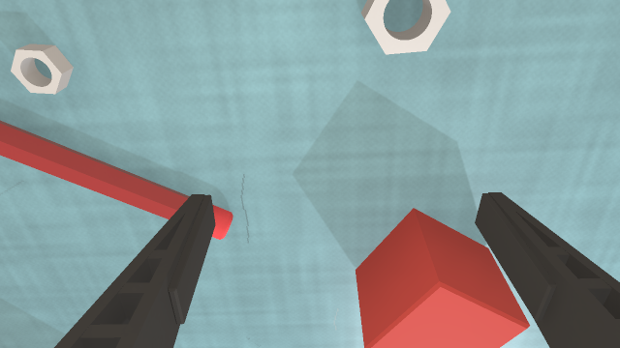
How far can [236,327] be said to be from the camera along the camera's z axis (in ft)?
0.612

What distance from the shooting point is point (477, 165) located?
138 mm

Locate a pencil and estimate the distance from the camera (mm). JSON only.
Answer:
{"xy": [98, 175], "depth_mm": 131}

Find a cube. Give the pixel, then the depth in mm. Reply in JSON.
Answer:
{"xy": [434, 291], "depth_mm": 117}

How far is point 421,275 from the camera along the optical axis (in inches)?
4.90

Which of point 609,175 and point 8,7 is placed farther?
point 609,175

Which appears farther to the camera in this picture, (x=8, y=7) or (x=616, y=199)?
(x=616, y=199)

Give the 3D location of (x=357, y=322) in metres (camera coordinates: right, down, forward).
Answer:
(0.022, 0.069, 0.184)

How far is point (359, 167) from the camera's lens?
0.139 metres

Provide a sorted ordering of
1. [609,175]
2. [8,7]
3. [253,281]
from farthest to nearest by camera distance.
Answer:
1. [253,281]
2. [609,175]
3. [8,7]

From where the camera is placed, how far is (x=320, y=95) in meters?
0.125

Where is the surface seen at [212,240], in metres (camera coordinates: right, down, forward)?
(-0.039, 0.027, 0.158)

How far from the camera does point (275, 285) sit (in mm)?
171

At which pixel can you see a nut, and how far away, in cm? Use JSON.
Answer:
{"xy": [34, 76], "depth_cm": 12.0}

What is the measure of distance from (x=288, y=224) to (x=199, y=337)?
8.4 centimetres

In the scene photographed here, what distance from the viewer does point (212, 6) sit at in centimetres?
11.2

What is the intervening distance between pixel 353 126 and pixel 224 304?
103mm

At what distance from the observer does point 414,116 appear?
5.06 inches

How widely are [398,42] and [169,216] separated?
9.5 cm
